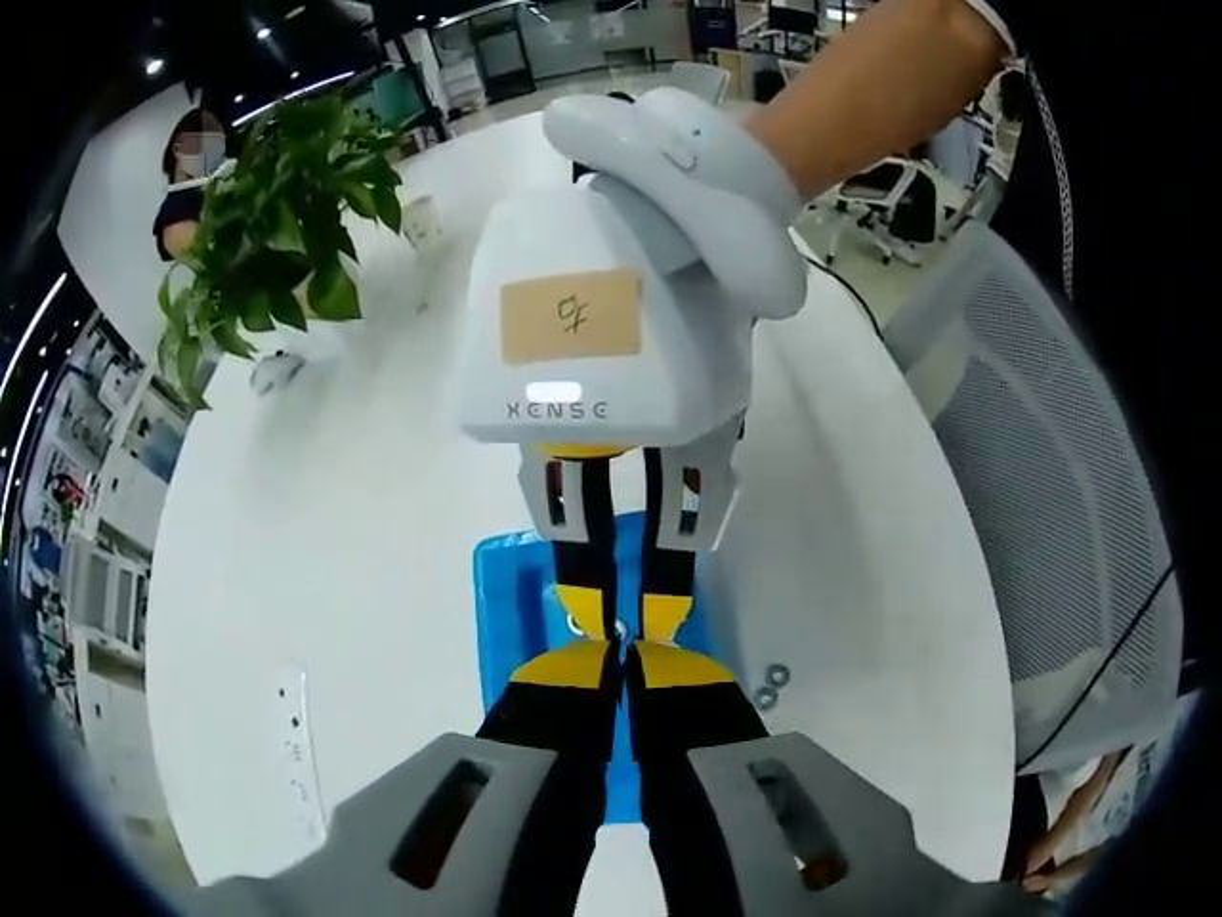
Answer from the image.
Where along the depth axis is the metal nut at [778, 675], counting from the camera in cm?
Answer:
20.7 cm
